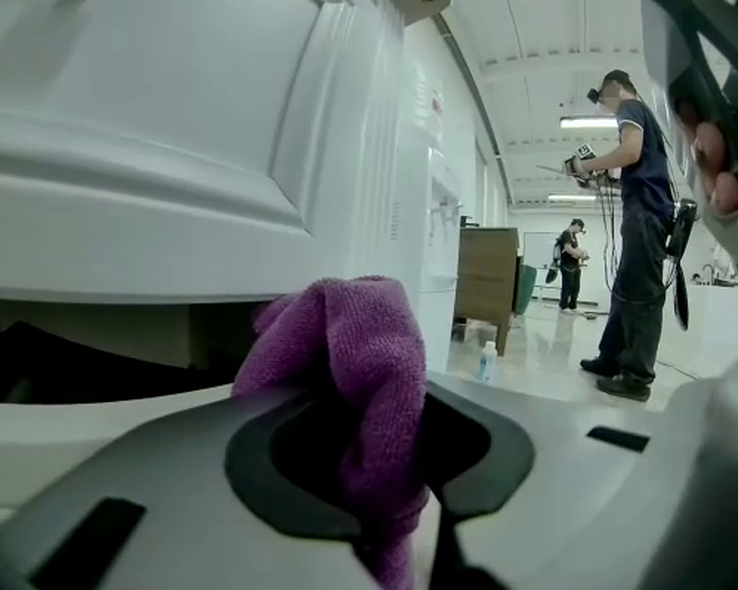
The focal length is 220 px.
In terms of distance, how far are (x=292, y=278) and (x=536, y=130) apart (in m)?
4.42

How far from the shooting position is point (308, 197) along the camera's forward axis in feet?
0.30

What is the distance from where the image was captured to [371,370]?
75mm

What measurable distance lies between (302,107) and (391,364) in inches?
4.50

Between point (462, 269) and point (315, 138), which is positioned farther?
point (462, 269)

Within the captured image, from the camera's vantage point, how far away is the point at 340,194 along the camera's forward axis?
107 millimetres

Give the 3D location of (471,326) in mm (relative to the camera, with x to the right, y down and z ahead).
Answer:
(952, 308, 2001)

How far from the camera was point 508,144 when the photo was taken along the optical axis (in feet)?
9.92

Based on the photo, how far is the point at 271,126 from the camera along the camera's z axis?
7.2cm

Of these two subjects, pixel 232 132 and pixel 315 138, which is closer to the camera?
pixel 232 132

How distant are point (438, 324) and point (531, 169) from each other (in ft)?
15.82

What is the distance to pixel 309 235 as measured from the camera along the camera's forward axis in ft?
0.32

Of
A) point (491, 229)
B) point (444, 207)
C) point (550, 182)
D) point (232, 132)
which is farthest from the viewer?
point (550, 182)

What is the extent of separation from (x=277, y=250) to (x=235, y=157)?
40 mm

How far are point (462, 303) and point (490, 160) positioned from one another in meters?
3.49

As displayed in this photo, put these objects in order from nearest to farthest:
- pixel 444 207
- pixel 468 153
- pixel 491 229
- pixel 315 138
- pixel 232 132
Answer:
pixel 232 132, pixel 315 138, pixel 444 207, pixel 491 229, pixel 468 153

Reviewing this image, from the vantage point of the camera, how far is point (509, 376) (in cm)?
96.4

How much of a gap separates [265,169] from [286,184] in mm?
10

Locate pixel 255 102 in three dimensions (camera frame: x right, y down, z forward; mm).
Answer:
(-46, -75, 63)

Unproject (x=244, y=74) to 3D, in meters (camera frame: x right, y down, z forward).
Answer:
(-0.050, -0.085, 0.056)

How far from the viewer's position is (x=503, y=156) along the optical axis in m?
3.17

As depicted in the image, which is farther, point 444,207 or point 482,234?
point 482,234

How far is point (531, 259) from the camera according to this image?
4149mm
